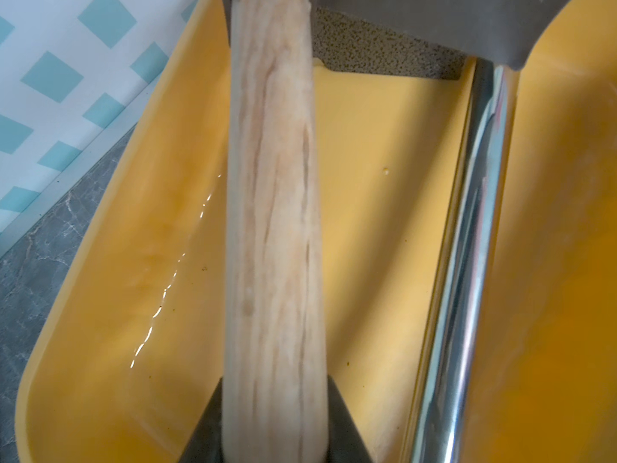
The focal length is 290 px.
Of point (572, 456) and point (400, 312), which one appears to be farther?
point (400, 312)

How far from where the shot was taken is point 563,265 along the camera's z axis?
0.577 ft

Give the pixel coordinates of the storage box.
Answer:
(111, 296)

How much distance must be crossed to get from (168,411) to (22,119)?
24.3cm

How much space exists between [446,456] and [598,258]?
0.126 meters

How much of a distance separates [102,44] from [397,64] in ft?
0.722

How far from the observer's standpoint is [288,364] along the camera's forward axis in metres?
0.061

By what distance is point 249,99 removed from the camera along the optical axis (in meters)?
0.072

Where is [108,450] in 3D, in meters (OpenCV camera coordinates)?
(-0.122, 0.125, 0.159)

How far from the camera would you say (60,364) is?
14.4 centimetres

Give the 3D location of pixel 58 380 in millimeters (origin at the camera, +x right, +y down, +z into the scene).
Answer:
(-141, 79, 144)

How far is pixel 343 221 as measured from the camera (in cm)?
19.6

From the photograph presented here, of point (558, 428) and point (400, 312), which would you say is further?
point (400, 312)

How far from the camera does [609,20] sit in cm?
16.5

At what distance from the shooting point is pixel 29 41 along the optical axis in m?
0.180

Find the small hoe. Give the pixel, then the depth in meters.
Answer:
(272,206), 0.067 meters

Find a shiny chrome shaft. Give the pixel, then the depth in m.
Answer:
[475, 252], 0.141 m

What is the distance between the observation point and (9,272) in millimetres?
226

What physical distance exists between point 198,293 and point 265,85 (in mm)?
163
